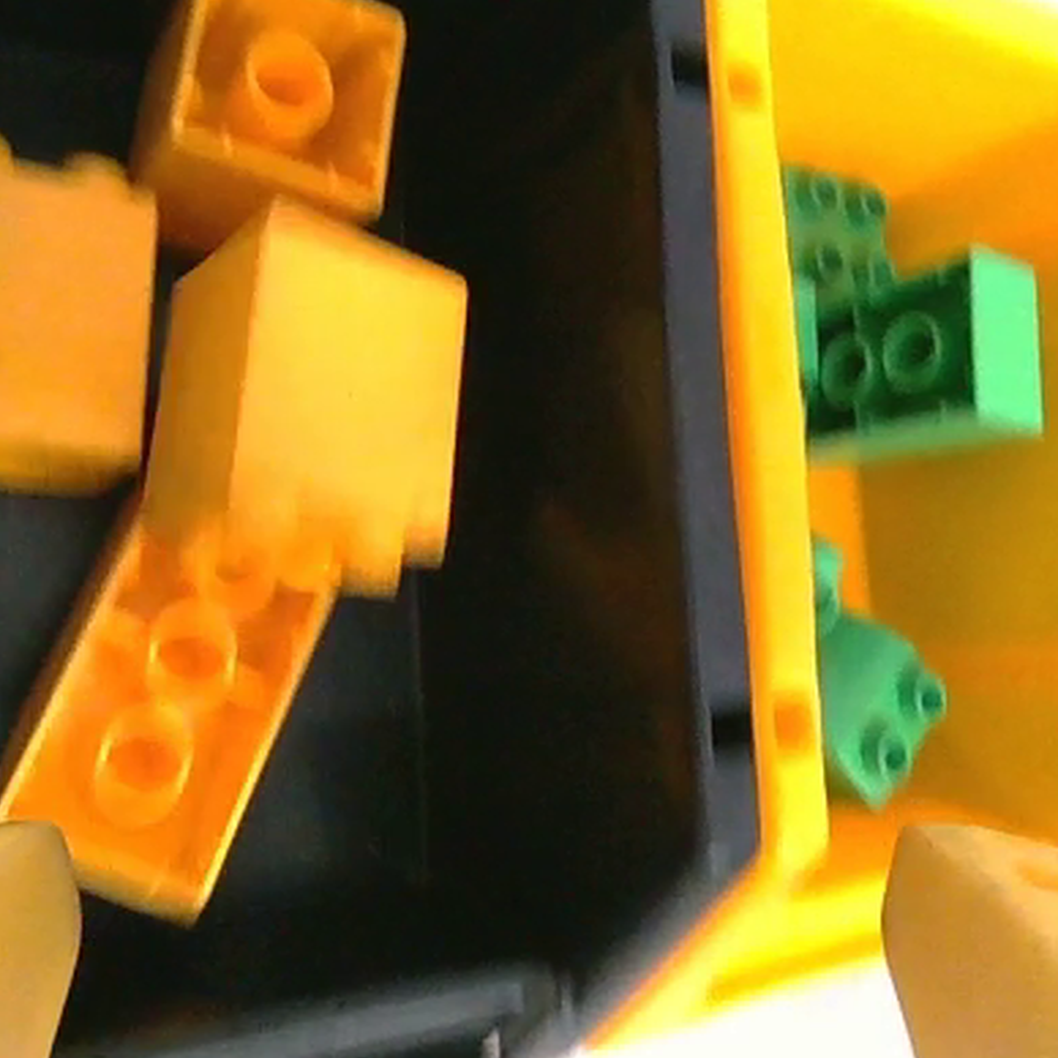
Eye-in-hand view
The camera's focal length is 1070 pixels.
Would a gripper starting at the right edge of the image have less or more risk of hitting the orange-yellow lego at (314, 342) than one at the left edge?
less

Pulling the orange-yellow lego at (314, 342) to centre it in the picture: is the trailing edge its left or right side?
left

